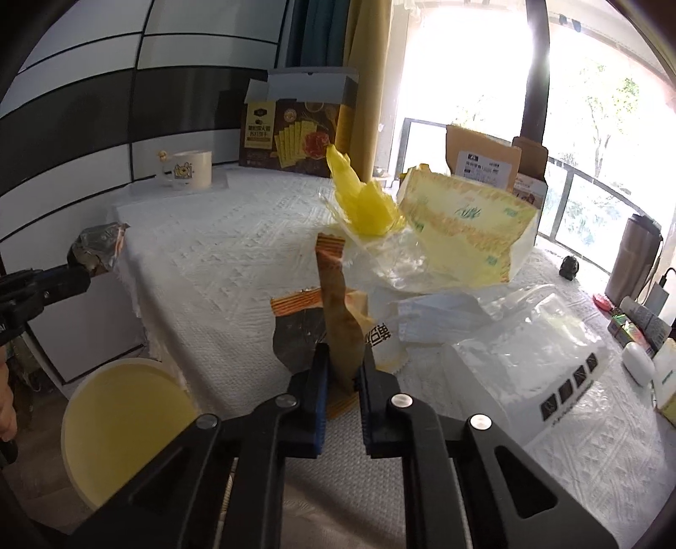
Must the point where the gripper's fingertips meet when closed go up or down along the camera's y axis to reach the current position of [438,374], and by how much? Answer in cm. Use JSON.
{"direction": "down", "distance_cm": 2.4}

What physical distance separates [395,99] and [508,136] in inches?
41.27

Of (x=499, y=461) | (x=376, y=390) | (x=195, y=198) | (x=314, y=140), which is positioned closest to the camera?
(x=499, y=461)

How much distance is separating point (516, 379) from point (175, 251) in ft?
1.09

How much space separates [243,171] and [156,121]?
0.35m

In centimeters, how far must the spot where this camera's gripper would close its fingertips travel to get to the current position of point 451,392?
7.6

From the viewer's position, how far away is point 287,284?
0.23 m

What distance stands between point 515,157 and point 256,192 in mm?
490

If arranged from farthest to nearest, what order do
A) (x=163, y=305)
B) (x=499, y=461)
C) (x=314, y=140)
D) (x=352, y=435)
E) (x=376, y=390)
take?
1. (x=314, y=140)
2. (x=163, y=305)
3. (x=352, y=435)
4. (x=376, y=390)
5. (x=499, y=461)

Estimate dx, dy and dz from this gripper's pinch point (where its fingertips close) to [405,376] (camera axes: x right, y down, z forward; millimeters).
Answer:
(39, 22, 23)

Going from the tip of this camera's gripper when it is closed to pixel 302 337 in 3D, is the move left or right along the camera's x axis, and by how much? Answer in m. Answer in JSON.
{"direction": "left", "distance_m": 0.020}

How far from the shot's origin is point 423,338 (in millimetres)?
153

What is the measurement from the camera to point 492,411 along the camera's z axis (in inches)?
3.77

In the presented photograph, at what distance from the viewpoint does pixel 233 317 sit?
182 millimetres

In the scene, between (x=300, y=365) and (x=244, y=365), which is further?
(x=244, y=365)

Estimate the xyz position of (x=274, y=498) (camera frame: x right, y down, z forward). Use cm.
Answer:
(-1.6, 5.0, 4.3)

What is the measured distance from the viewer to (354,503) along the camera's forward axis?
3.30 inches

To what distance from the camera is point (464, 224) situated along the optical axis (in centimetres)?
19.2

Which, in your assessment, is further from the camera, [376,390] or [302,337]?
[302,337]

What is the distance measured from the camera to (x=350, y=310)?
102mm

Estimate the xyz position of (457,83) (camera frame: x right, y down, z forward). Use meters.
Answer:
(1.038, -1.786, 1.625)

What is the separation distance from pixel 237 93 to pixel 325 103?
399mm

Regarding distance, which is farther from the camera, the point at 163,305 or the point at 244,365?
the point at 163,305

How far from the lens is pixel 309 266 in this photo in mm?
258

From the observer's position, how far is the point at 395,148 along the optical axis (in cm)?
220.1

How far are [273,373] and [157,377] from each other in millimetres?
246

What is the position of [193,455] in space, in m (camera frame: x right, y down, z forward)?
(-0.040, 0.047, 0.050)
